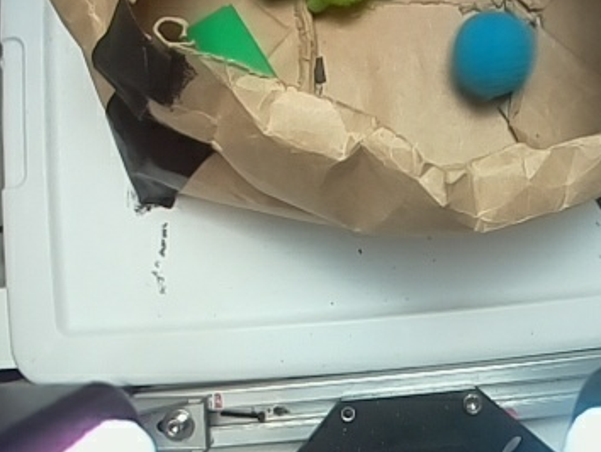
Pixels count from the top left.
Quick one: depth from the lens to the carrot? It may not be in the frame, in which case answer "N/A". N/A
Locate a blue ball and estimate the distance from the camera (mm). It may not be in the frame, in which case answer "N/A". (x=493, y=56), 264 mm
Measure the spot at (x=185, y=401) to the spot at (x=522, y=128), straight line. 225 mm.
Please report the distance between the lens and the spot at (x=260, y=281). 293 mm.
